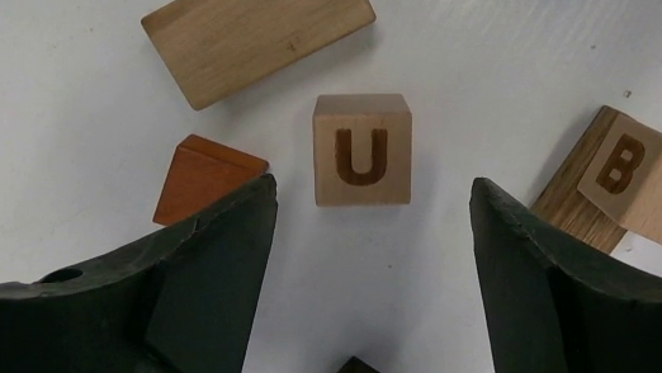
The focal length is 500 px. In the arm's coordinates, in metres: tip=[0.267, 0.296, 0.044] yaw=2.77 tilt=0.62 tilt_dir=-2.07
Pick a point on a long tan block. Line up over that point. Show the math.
Long tan block: at (259, 14)
Going straight down, the gripper lands at: (371, 182)
Error right in the picture ≈ -0.031 m
Error up in the picture ≈ 0.051 m
Picture right, in the arm's axes = (cos(yaw), sin(yaw)) = (cos(2.77), sin(2.77)) = (-0.932, 0.363)
Picture up, in the arm's axes = (-sin(yaw), cos(yaw)) = (-0.363, -0.932)
Move = error right · picture right + error up · picture up = -0.031 · (-0.932, 0.363) + 0.051 · (-0.363, -0.932) = (0.010, -0.059) m
Goal = tip + move = (0.267, 0.296) + (0.010, -0.059) = (0.277, 0.237) m
Length of the move = √(0.010² + (-0.059)²) = 0.060 m
Lined up to begin with (within 0.02 m)? 0.060 ≥ 0.02, so no
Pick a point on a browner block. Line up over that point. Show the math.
Browner block: at (576, 196)
Going straight down, the gripper lands at: (371, 182)
Error right in the picture ≈ 0.072 m
Error up in the picture ≈ -0.013 m
Picture right, in the arm's axes = (cos(yaw), sin(yaw)) = (cos(2.77), sin(2.77)) = (-0.932, 0.363)
Picture up, in the arm's axes = (-sin(yaw), cos(yaw)) = (-0.363, -0.932)
Move = error right · picture right + error up · picture up = 0.072 · (-0.932, 0.363) + (-0.013) · (-0.363, -0.932) = (-0.062, 0.038) m
Goal = tip + move = (0.267, 0.296) + (-0.062, 0.038) = (0.205, 0.334) m
Length of the move = √((-0.062)² + 0.038²) = 0.073 m
Lined up to begin with (within 0.02 m)? 0.073 ≥ 0.02, so no
